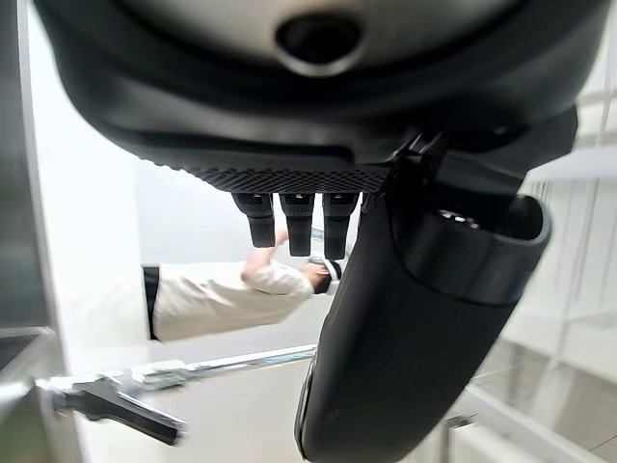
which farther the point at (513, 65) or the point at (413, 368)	point at (413, 368)
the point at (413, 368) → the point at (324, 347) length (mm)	26
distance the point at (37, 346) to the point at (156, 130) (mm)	360
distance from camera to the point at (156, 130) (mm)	54
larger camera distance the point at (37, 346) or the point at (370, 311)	point at (37, 346)
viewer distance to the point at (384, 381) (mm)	74
